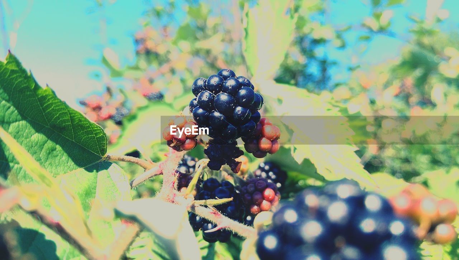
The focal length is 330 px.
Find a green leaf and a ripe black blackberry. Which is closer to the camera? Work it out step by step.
Green leaf: at (307, 135), depth ≈ 11.8 cm
Ripe black blackberry: at (225, 105), depth ≈ 9.6 cm
Comparison: 9.6 < 11.8
Answer: ripe black blackberry
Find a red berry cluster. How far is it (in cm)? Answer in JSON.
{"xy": [263, 139], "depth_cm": 10.0}
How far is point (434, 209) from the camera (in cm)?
5.8
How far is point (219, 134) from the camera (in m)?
0.096
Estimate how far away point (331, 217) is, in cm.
5.8
